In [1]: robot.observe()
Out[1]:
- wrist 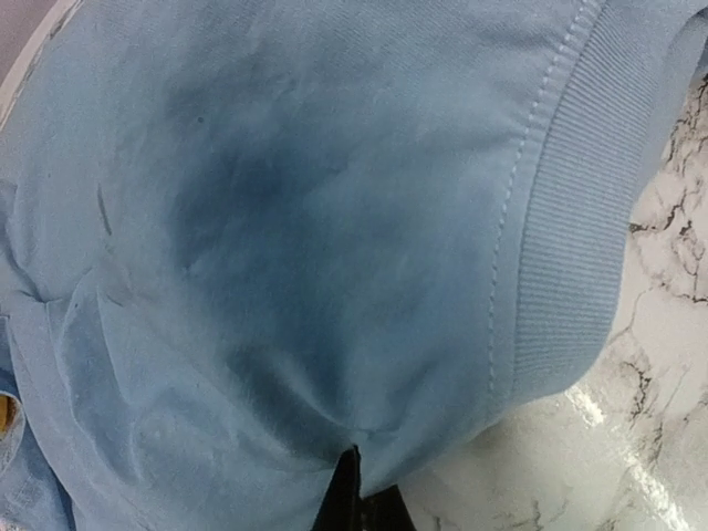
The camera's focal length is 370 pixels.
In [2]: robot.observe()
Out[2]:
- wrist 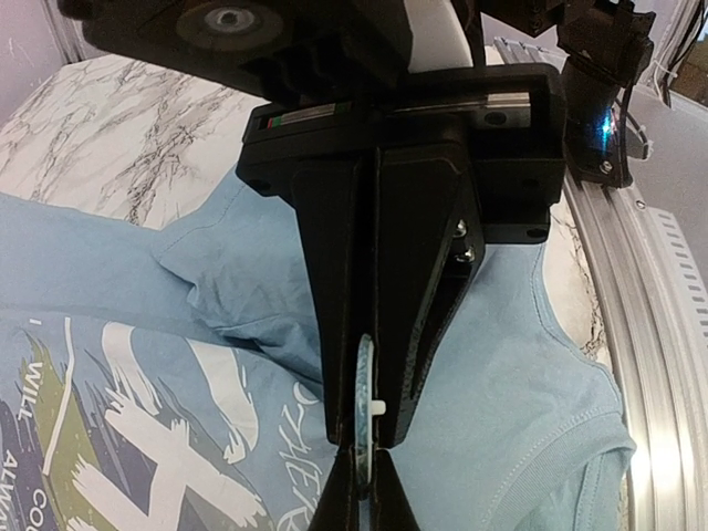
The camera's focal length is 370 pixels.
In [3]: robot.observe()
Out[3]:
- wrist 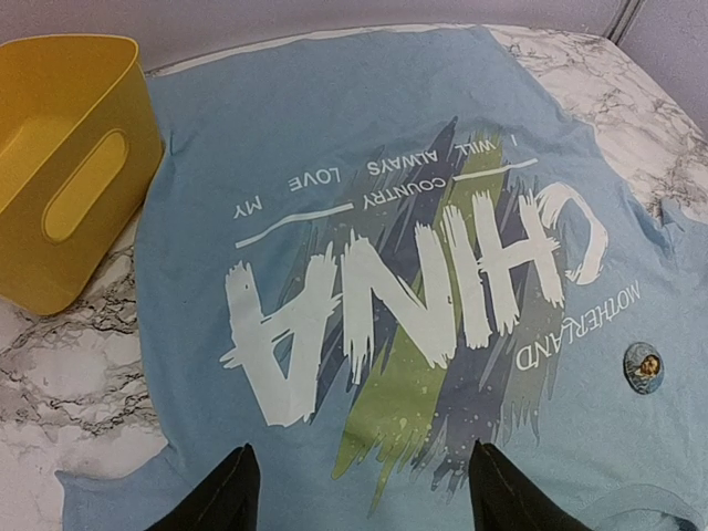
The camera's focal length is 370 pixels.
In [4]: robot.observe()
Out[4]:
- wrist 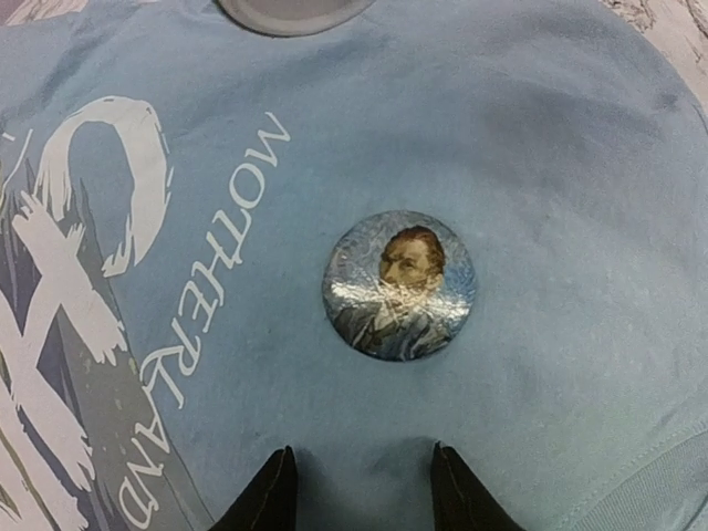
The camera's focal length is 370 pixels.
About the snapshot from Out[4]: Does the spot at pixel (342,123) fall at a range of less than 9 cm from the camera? No.
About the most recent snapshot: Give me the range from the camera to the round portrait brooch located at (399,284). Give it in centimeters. About 10.6 cm.
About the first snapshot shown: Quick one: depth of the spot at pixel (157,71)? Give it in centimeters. About 12.5 cm.
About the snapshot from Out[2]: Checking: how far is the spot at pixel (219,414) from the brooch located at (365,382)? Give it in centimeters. About 11.1 cm.
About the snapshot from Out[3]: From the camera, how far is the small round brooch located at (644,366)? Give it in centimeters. About 23.5 cm.
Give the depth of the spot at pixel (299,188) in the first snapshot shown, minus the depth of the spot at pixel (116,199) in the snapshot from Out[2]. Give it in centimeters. -14.4 cm.
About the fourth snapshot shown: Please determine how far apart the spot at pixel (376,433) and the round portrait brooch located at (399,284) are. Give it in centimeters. About 4.2 cm.
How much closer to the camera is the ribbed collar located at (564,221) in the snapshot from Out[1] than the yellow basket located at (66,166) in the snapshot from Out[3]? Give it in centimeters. 8.2 cm.
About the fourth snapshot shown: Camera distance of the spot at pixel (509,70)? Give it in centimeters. About 12.4 cm.
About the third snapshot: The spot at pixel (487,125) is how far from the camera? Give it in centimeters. About 34.2 cm.
